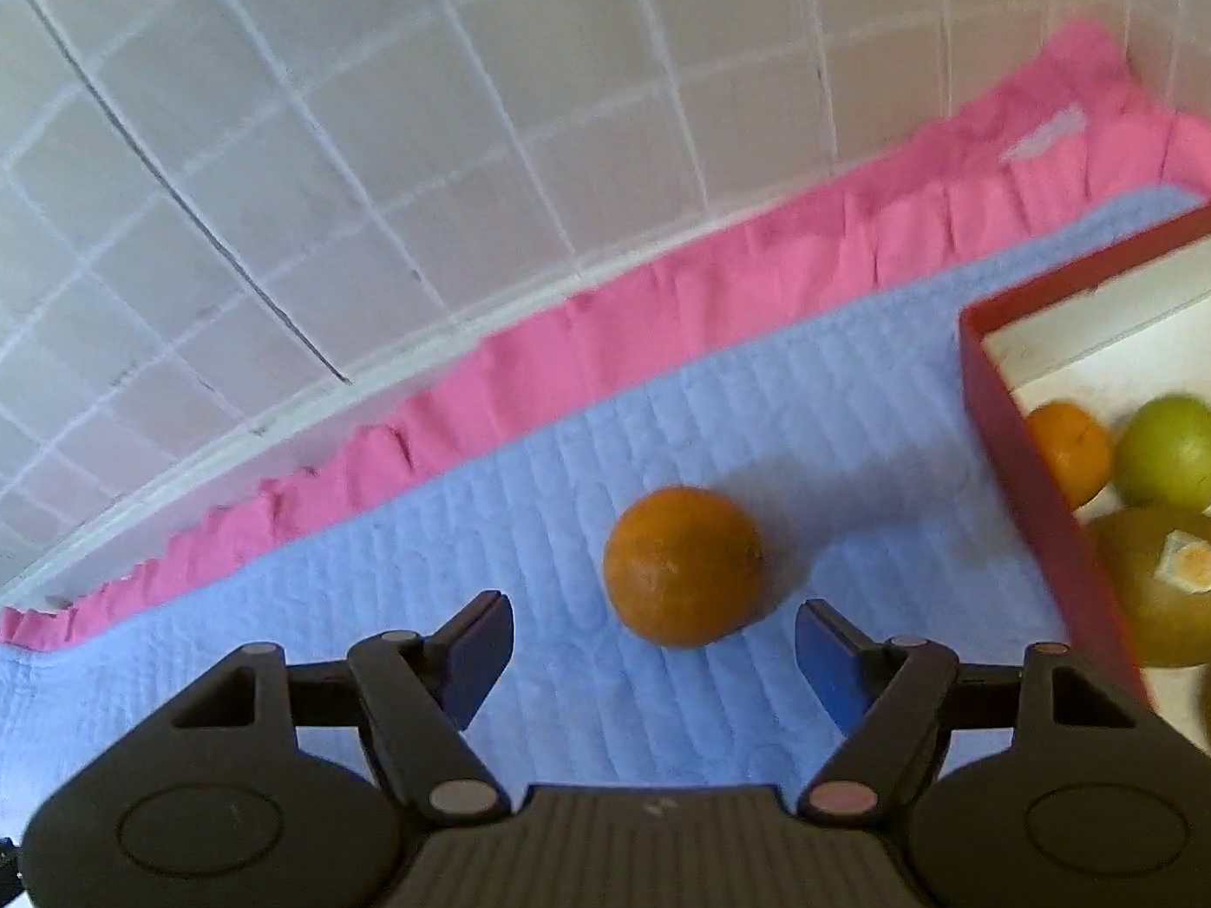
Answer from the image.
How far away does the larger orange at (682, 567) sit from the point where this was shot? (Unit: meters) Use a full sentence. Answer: In camera coordinates, the larger orange at (682, 567) has a depth of 0.204 m.
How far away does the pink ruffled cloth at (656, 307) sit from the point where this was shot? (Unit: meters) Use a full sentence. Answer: In camera coordinates, the pink ruffled cloth at (656, 307) has a depth of 0.309 m.
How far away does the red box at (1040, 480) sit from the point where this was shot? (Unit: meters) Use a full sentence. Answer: In camera coordinates, the red box at (1040, 480) has a depth of 0.178 m.
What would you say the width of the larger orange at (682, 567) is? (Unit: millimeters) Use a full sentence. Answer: From the image, the width of the larger orange at (682, 567) is estimated at 56 mm.
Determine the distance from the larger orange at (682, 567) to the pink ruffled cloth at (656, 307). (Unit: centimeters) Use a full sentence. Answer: The 3D distance between the larger orange at (682, 567) and the pink ruffled cloth at (656, 307) comes to 14.9 cm.
